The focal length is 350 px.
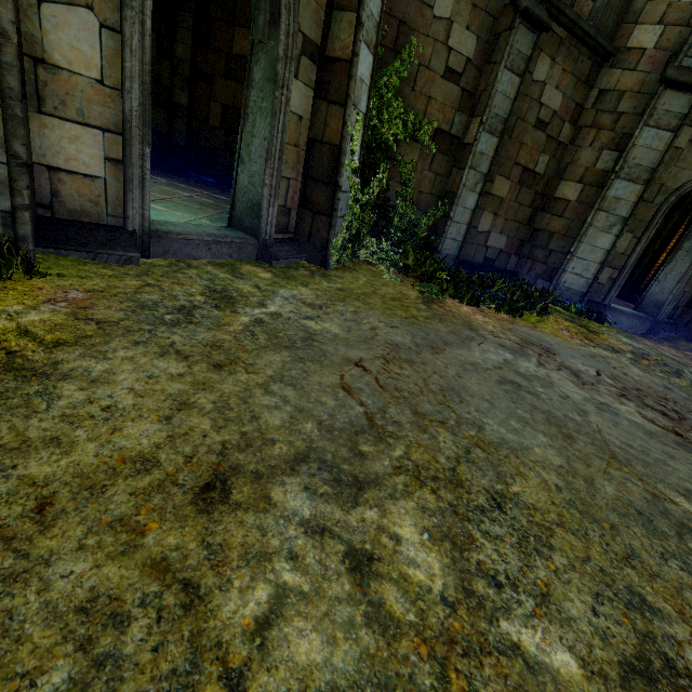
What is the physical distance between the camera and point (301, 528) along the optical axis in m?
1.60

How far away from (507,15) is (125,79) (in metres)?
7.70

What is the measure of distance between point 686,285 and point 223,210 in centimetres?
1271

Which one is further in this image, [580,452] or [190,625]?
[580,452]

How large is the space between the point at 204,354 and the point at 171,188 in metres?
7.95

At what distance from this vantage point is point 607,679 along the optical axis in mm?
1356

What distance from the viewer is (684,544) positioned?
2.22 m

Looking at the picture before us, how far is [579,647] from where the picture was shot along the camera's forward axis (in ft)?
4.73

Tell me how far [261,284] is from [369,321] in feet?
5.14

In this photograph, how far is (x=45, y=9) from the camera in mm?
3074

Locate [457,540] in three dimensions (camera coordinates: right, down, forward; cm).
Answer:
(57, 100, 178)

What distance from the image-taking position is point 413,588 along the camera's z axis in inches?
59.0

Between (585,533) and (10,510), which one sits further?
(585,533)

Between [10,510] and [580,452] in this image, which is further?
[580,452]

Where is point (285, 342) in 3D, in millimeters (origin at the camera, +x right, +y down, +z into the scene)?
(-562, -35, 3242)

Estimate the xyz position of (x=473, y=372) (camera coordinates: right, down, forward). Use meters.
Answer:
(1.35, 0.28, 3.67)

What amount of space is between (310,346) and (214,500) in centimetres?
183

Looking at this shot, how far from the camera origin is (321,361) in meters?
3.05

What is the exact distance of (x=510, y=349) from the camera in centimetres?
467

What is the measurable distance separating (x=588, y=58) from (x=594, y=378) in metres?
8.91

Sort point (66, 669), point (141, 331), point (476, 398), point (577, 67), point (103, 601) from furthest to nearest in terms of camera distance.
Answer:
1. point (577, 67)
2. point (476, 398)
3. point (141, 331)
4. point (103, 601)
5. point (66, 669)

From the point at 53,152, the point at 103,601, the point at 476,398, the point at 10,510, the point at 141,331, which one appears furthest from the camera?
the point at 53,152

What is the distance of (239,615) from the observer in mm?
1231
